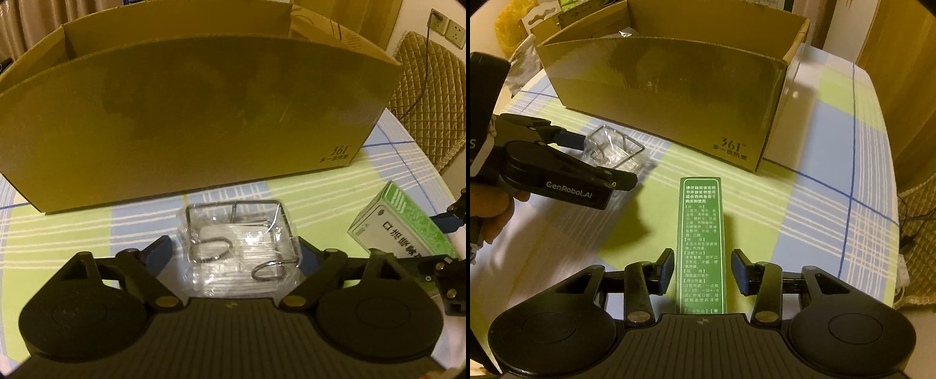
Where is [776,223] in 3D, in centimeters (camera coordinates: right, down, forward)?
(7.1, 2.1, 20.1)

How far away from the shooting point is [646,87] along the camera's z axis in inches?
7.22

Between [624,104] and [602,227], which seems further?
[624,104]

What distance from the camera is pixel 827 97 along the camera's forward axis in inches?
11.69

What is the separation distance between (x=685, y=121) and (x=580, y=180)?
0.12 metres

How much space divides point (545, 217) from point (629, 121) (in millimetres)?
155

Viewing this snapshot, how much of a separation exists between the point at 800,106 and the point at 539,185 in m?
0.33

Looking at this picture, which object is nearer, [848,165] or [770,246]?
[770,246]

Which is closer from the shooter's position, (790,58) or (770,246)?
(790,58)

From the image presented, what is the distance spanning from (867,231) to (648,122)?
0.28 metres

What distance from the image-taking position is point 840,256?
0.18 metres

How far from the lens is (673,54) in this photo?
13.9 cm

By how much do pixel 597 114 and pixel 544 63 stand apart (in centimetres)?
12.7

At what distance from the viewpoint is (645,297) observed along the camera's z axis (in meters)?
0.07

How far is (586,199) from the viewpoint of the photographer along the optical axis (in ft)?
0.46

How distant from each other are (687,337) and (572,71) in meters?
0.29

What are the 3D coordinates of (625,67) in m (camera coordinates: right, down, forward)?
(-0.072, -0.126, 0.170)

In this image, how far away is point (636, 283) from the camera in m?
0.08

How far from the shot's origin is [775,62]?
113 mm

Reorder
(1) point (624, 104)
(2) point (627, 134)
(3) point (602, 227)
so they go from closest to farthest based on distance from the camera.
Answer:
1. (3) point (602, 227)
2. (1) point (624, 104)
3. (2) point (627, 134)

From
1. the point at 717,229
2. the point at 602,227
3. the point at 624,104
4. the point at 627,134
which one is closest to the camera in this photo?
the point at 717,229

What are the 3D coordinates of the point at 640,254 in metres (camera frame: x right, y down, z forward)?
(-0.055, 0.048, 0.187)

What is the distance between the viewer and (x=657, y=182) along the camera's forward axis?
0.22m
